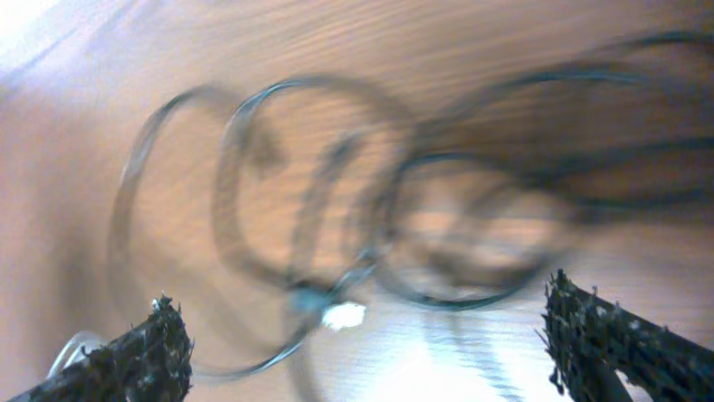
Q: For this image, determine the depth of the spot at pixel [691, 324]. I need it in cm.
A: About 15.0 centimeters
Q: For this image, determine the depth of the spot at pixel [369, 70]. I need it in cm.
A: About 23.9 centimeters
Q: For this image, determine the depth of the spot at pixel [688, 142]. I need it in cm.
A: About 15.8 centimeters
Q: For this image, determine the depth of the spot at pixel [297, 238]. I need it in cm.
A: About 24.8 centimeters
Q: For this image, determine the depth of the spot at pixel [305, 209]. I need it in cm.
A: About 24.8 centimeters
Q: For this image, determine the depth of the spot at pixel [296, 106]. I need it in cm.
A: About 26.3 centimeters
